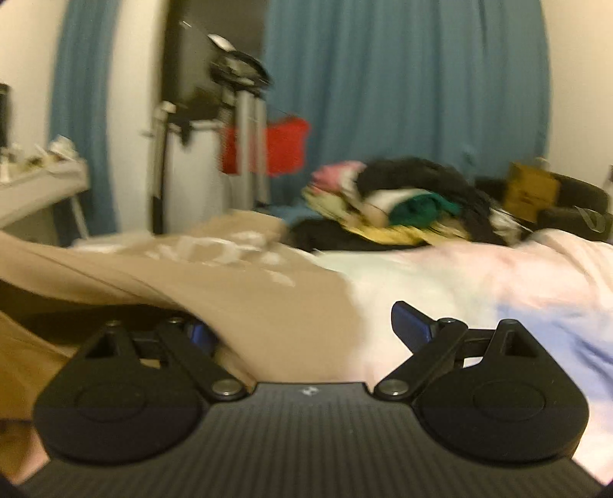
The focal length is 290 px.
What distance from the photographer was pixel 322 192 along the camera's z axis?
1154mm

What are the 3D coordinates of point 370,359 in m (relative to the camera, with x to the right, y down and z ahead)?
(0.052, 0.109, 0.237)

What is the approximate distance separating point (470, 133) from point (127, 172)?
1905 millimetres

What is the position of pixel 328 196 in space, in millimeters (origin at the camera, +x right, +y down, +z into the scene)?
(64, -167, 1128)

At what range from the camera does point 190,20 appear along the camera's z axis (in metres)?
1.18

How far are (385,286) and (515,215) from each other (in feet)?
4.32

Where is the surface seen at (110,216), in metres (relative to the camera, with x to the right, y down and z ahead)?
(-1.187, -0.130, 1.373)

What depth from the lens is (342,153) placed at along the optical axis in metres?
1.32

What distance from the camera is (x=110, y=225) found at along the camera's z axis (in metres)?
1.39

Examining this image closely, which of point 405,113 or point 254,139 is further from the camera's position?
point 405,113

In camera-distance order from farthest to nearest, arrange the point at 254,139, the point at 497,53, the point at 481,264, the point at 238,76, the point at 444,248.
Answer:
the point at 497,53
the point at 254,139
the point at 238,76
the point at 444,248
the point at 481,264

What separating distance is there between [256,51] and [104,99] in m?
0.91

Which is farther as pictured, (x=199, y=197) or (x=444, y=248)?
(x=199, y=197)

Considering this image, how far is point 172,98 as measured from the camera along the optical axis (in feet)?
4.43

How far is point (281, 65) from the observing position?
3.708 feet

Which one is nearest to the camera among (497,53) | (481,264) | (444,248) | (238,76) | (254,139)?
(481,264)

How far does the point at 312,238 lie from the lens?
3.141 feet

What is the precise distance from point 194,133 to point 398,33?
1155 mm

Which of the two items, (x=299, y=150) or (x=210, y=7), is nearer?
(x=299, y=150)

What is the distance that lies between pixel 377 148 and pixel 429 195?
485mm

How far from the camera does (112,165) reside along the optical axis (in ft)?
4.41

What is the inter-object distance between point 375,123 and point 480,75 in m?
0.68

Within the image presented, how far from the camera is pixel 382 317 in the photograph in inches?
11.35
